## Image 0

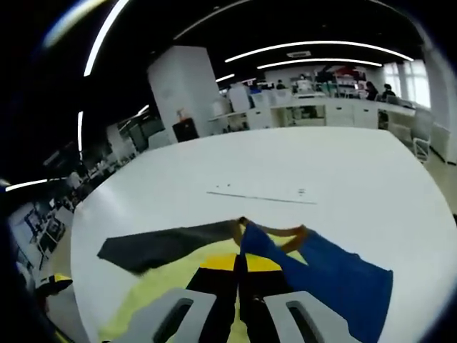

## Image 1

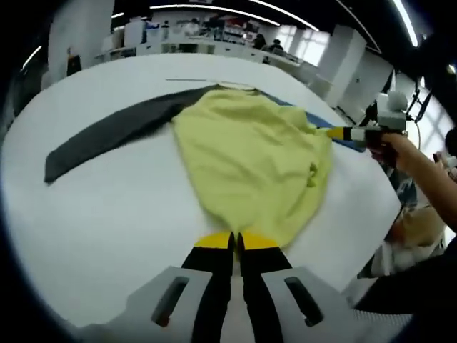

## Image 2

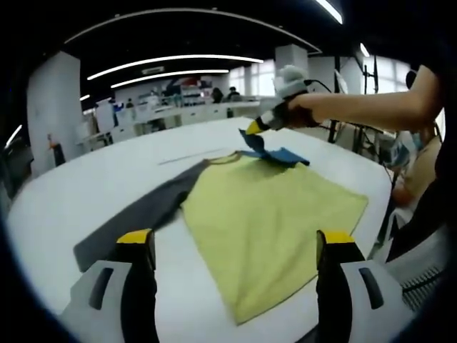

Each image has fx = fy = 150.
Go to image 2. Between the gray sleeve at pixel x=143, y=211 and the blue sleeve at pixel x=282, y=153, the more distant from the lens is the blue sleeve.
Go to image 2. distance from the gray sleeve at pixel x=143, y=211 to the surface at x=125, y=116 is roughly 227cm
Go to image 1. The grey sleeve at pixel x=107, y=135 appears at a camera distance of 18cm.
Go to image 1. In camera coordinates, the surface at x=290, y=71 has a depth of 239cm.
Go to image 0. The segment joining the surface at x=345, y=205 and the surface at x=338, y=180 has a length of 9cm.
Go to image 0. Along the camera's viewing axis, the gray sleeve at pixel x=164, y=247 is 27cm out.
